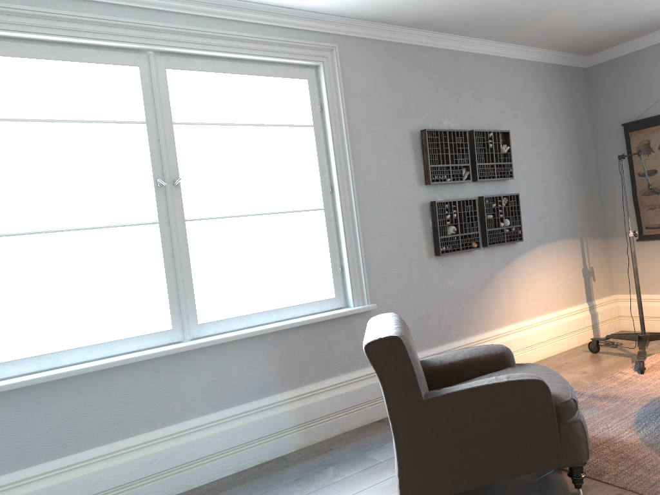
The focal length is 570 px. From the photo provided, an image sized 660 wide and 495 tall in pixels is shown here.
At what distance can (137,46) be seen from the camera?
123 inches

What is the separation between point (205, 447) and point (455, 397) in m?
1.48

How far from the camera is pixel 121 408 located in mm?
2949

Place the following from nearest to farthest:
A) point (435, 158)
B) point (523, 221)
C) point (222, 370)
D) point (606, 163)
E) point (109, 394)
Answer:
point (109, 394), point (222, 370), point (435, 158), point (523, 221), point (606, 163)

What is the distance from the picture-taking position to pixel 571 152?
549 centimetres

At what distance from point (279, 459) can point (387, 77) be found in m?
2.71

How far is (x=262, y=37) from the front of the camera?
3.55 m

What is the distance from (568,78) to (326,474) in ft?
14.6

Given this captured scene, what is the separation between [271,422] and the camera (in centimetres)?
339

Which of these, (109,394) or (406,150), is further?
(406,150)

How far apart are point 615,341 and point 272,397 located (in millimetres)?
3458

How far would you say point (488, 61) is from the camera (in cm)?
487

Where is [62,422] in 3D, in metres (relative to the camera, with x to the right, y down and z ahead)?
(-1.31, 0.87, 2.79)

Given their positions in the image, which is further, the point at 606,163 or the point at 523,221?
the point at 606,163

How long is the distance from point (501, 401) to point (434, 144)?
2.39 meters

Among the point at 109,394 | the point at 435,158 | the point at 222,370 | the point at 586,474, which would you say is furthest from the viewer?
the point at 435,158

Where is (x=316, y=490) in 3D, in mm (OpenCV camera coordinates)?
(-69, 1238, 2864)

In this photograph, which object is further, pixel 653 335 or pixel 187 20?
pixel 653 335

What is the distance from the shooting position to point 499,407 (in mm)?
2423

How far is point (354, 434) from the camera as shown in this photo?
362 cm

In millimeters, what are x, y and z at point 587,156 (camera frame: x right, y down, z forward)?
(2544, -858, 5648)

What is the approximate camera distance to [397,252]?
13.5ft

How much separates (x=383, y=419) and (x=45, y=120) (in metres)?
2.72
